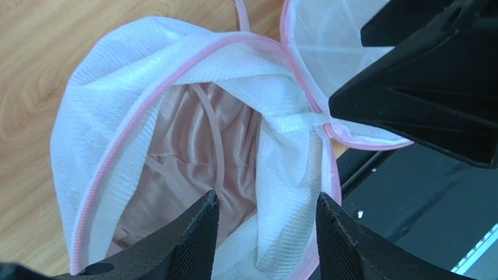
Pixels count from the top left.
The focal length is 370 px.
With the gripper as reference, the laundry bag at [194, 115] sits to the left.
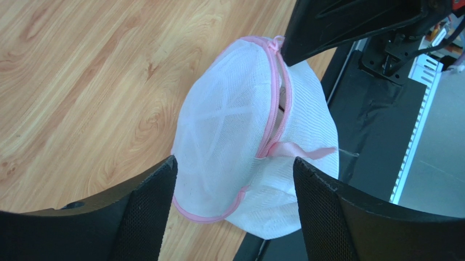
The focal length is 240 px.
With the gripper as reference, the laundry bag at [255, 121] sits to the right.
